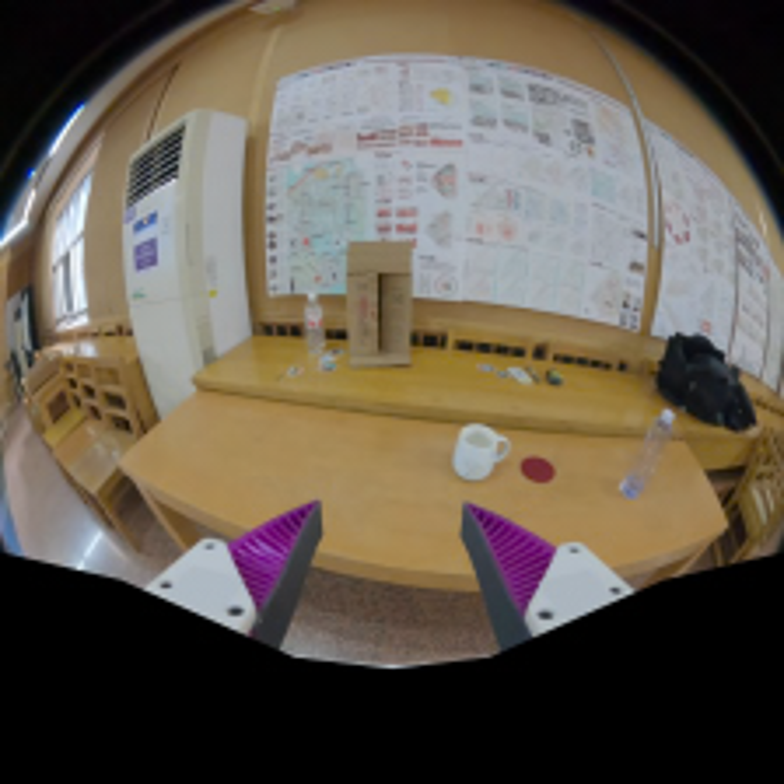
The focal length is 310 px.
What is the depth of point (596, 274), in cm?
95.3
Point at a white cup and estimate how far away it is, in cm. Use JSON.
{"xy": [477, 453], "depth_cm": 58.6}
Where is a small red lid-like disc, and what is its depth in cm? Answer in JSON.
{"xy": [540, 463], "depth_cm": 67.4}
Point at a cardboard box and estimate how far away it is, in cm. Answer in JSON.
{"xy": [379, 306], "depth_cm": 104.9}
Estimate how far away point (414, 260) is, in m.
1.09
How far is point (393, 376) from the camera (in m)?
0.97
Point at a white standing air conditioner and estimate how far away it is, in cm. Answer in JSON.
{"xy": [176, 239], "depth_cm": 78.0}
